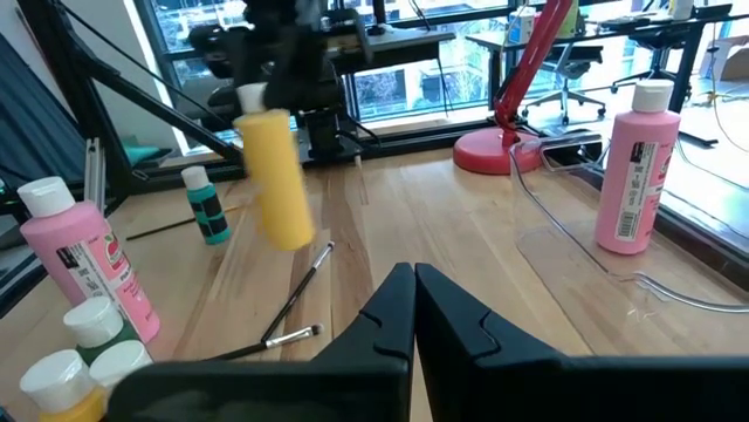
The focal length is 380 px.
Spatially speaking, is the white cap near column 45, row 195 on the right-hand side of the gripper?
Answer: nope
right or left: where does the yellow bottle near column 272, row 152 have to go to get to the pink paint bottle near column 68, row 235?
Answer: left
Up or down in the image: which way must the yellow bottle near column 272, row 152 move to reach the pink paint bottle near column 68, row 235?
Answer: down
